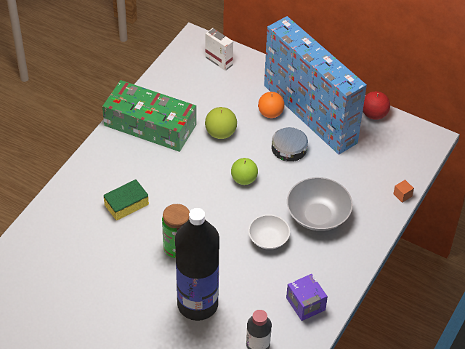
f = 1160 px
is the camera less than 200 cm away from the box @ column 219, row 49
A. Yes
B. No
B. No
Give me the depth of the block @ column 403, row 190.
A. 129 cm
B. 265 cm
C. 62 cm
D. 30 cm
B. 265 cm
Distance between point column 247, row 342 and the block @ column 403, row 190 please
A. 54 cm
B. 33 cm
A. 54 cm
